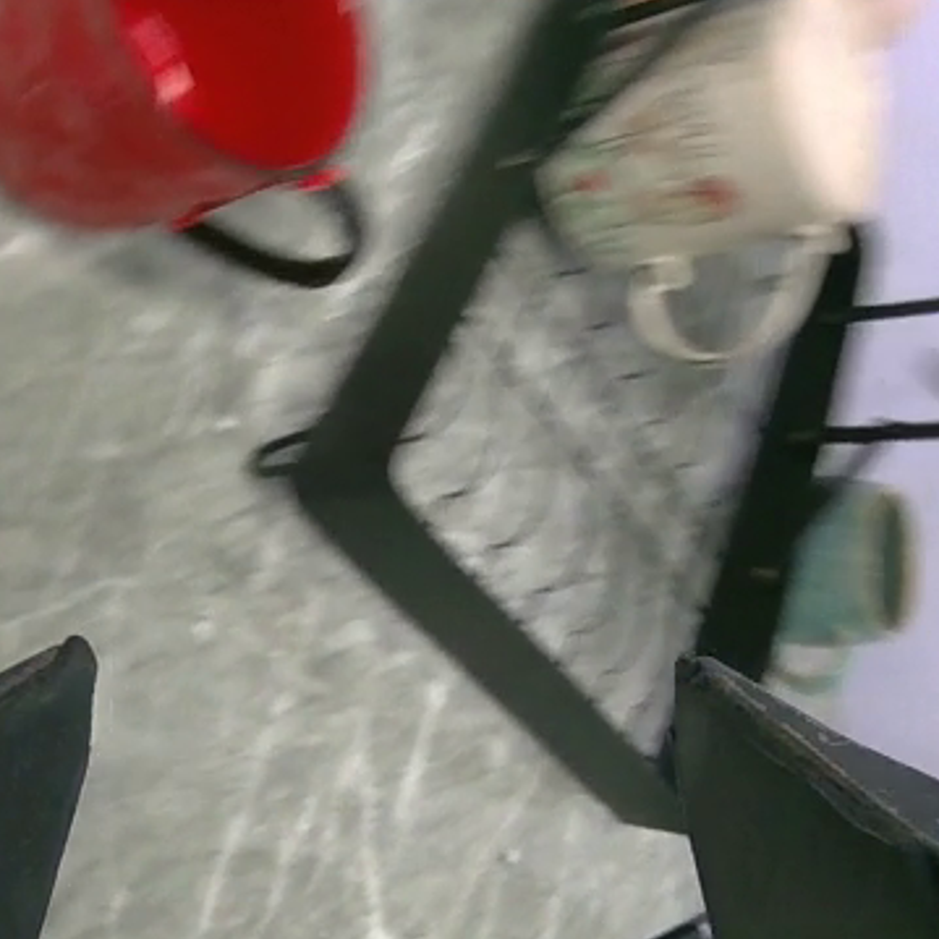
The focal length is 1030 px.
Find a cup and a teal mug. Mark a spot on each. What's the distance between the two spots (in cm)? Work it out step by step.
Cup: at (746, 139), depth: about 39.2 cm
Teal mug: at (851, 597), depth: about 59.1 cm
Difference in the image plane: about 22.3 cm
Depth difference = 59.1 - 39.2 = 19.9 cm
Straight-line distance = sqrt(difference in the image plane^2 + depth difference^2) = sqrt(22.3^2 + 19.9^2) = 29.9 cm
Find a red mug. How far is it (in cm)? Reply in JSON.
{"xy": [142, 69], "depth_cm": 23.0}
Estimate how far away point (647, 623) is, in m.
0.524
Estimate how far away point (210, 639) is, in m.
0.348
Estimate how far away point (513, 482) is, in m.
0.465
